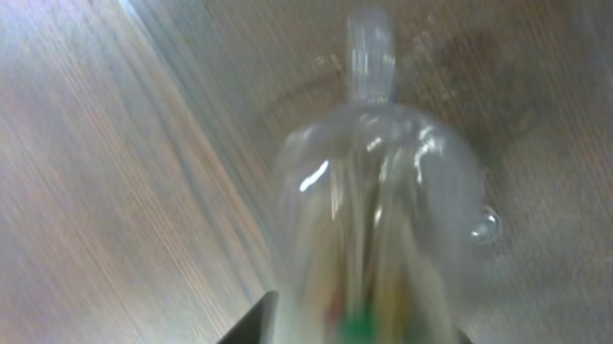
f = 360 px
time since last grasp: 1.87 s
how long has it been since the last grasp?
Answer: it's been 1.87 s since the last grasp.
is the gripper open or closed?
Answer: hard to tell, it's mostly out of view
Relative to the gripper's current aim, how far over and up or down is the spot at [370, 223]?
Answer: Right: 1cm and up: 0cm
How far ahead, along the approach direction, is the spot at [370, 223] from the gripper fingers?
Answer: 4cm
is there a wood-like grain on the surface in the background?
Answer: yes, the surface has a streaky brown wood-like grain.
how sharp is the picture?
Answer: quite blurry and low quality
